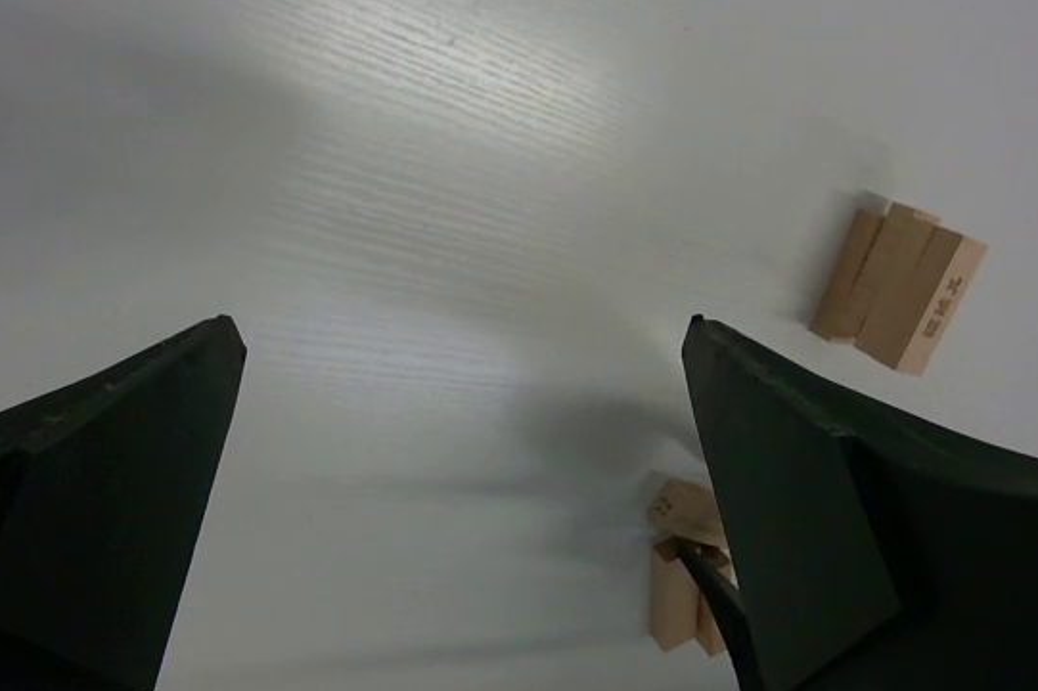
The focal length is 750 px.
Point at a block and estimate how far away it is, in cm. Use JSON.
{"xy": [902, 334], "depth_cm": 38.0}
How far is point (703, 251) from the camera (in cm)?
36.8
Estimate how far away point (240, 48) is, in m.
0.248
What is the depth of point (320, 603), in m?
0.343
